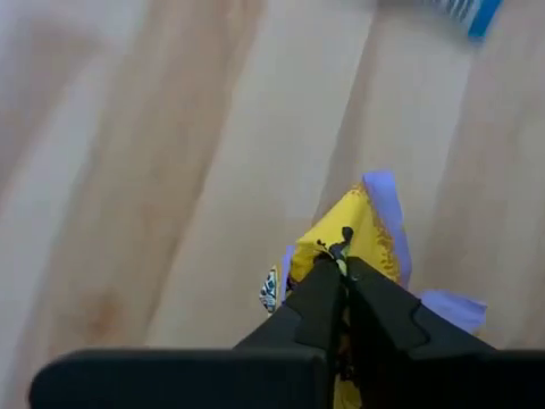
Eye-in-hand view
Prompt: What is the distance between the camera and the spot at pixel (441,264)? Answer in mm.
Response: Somewhere near 139 millimetres.

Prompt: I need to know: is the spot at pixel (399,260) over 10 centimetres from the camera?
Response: yes

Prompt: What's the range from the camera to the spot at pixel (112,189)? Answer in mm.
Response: About 139 millimetres from the camera.

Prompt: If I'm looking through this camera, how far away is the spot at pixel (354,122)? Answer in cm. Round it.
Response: Maybe 14 centimetres.

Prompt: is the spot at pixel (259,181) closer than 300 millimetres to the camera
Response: yes

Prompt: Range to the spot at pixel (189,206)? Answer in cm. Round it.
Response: Depth: 14 centimetres.

